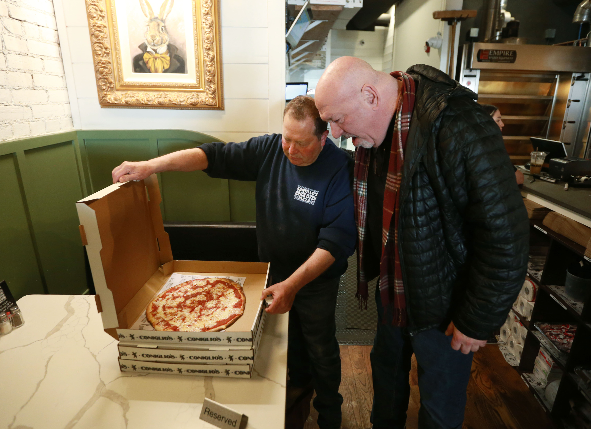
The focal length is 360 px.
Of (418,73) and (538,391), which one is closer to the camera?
(418,73)

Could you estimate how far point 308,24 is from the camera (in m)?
2.82

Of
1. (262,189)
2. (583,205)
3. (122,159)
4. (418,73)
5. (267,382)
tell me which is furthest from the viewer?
(122,159)

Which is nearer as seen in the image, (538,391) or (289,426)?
(289,426)

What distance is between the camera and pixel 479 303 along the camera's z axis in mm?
1049

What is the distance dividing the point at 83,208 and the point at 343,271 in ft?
3.48

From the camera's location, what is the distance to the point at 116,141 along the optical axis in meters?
2.29

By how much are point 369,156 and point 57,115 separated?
1883 millimetres

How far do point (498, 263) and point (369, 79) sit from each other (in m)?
0.66

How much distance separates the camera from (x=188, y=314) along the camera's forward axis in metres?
1.07

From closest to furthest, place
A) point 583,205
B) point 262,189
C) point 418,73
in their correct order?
1. point 418,73
2. point 262,189
3. point 583,205

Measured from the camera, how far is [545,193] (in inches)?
85.0

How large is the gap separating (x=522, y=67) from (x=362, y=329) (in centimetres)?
378

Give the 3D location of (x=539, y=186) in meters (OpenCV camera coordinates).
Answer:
(1.61, -0.18, 2.37)

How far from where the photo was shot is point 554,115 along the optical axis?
14.9 ft

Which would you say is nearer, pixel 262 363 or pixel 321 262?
pixel 262 363

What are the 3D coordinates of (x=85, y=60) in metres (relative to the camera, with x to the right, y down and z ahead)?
(-1.26, -0.93, 2.15)

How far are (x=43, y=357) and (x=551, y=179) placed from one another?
3.01 metres

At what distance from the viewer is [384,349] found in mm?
1485

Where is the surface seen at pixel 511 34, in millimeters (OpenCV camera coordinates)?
(2710, -2253, 4492)

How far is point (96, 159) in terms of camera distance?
7.61 ft

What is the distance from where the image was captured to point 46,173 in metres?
1.96

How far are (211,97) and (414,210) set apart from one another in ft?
5.27
